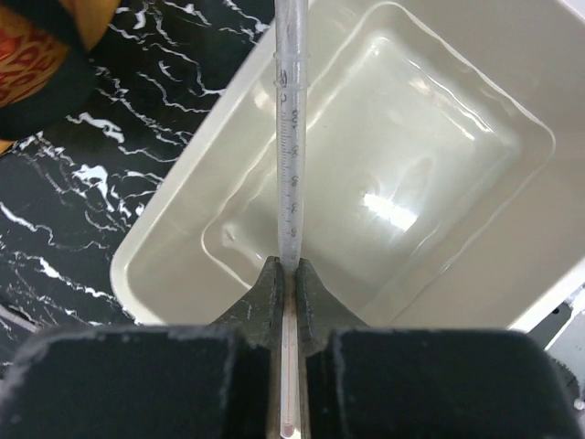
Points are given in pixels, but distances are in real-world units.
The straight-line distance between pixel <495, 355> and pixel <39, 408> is 0.040 m.
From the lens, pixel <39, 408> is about 0.030 m away.
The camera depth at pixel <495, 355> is 0.033 m.
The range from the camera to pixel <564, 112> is 0.246 m.
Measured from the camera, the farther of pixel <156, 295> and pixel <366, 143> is pixel <366, 143>.
